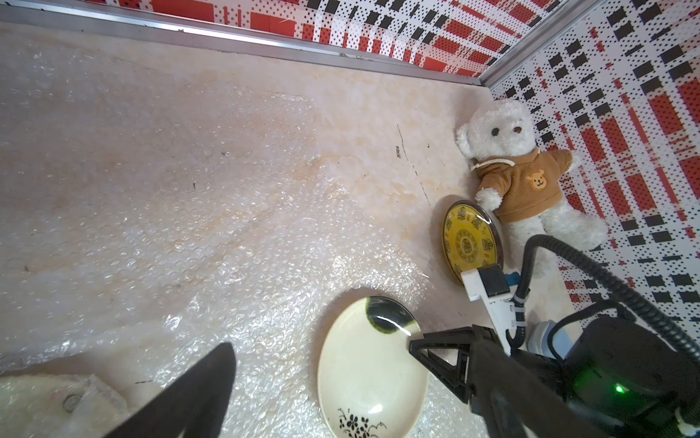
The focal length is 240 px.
Q: What's the 3D distance the cream dinner plate at pixel (373,367) to the spot at pixel (137,240)? Reply in plain English.
A: Looks like 11.0 inches.
Q: Distance of the yellow dinner plate at pixel (469,236) from the lens? Reply in plain English.
A: The yellow dinner plate at pixel (469,236) sits about 17.4 inches away.
Q: Relative to the spot at pixel (137,240), how far back does the spot at pixel (352,342) sit? Reply in plain English.
A: Roughly 2.8 inches.
Q: Which is farther from the spot the photo was taken from, the spot at pixel (452,124) or the cream dinner plate at pixel (373,367)? Reply in plain English.
A: The spot at pixel (452,124), it's more distant.
Q: What's the range from the camera to the spot at pixel (531,138)? Reply in plain English.
A: 17.1 inches from the camera.
Q: Straight-line distance, the yellow dinner plate at pixel (469,236) to the spot at pixel (113,12)? Reply in plain English.
A: roughly 22.2 inches
Q: Report the depth value at the spot at pixel (315,308). Reply in plain English.
A: 11.2 inches from the camera.
Q: Which of the two, the spot at pixel (406,39) or the spot at pixel (113,12), is further from the camera? Reply in plain English.
A: the spot at pixel (406,39)
